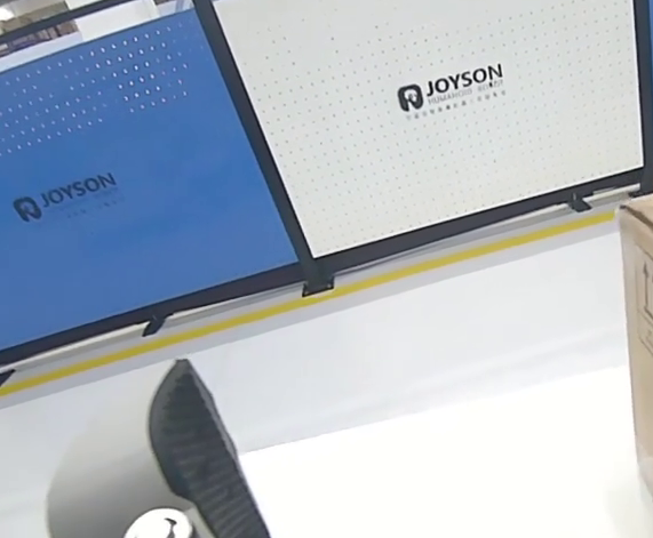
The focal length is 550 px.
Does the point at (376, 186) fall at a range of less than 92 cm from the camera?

No.

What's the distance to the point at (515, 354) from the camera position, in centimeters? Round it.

149 cm or so.

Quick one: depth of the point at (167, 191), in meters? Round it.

It's roughly 2.29 m from the lens.

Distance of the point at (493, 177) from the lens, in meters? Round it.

Roughly 2.25 m from the viewpoint.

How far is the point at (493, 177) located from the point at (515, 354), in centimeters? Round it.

Best guess: 99 cm.

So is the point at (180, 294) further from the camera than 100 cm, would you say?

Yes.

